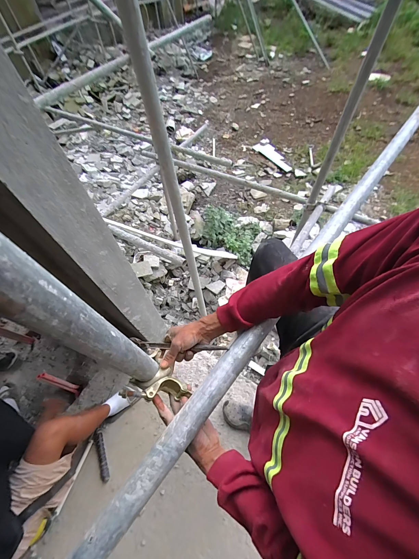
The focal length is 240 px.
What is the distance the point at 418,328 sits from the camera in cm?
18.3

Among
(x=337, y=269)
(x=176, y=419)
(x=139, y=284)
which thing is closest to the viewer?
(x=337, y=269)

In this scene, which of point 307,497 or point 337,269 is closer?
point 307,497

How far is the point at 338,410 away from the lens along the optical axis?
21.8 centimetres

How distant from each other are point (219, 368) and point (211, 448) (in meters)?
0.146

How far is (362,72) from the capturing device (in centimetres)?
92.8

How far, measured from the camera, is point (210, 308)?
276.2cm

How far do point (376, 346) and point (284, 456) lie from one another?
189 mm

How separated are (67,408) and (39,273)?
1.472 meters

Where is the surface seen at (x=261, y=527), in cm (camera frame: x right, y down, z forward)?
(7.1, 34.1, 33.0)

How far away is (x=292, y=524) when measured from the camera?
211 mm

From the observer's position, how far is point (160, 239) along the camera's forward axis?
6.927ft

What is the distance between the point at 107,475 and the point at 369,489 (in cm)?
137.0

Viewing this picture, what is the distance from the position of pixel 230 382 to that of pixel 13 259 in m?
0.399

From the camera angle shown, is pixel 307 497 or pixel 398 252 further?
pixel 398 252

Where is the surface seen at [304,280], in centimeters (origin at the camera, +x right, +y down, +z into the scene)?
(16.7, 0.1, 41.9)

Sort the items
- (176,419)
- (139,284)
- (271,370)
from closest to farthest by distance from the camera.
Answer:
(176,419) < (271,370) < (139,284)

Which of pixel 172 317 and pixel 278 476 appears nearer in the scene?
pixel 278 476

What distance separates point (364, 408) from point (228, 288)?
2.638m

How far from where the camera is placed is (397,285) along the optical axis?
0.233 meters

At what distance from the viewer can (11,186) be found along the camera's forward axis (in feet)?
1.517

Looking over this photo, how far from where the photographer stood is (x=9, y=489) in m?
0.820

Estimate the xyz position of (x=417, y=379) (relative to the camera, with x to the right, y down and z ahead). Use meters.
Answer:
(0.137, 0.066, 0.159)
